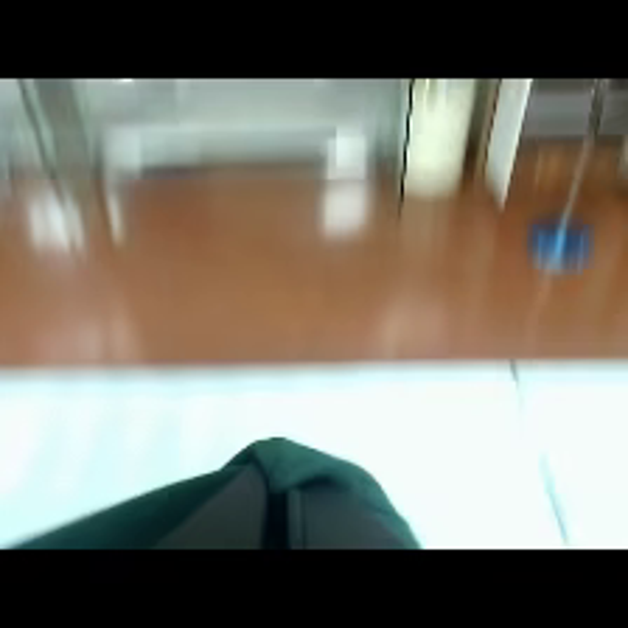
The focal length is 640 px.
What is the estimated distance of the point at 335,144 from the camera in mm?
1255

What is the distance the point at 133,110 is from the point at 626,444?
0.980m

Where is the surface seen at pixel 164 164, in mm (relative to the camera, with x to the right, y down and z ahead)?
(-214, -365, 1268)

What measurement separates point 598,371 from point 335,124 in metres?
0.666

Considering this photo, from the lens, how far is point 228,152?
4.146ft

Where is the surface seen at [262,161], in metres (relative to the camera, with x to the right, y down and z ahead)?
(-0.021, -0.371, 1.269)

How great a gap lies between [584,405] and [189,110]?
850 millimetres

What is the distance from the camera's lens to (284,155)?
49.98 inches

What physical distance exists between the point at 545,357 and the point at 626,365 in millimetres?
103

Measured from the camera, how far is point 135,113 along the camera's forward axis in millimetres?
1202

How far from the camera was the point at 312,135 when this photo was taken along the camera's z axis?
1245 mm

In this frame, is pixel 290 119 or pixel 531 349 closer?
pixel 531 349

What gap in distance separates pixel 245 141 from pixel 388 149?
0.925 ft

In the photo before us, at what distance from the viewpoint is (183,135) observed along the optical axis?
1.234 meters

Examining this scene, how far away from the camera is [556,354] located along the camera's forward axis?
883 mm

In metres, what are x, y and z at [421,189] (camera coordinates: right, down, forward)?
(0.274, -0.293, 1.179)

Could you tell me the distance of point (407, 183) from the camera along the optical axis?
46.78 inches

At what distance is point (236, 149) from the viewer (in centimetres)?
125.9

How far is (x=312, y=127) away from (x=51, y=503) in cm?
84.5

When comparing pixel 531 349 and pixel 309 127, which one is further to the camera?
pixel 309 127
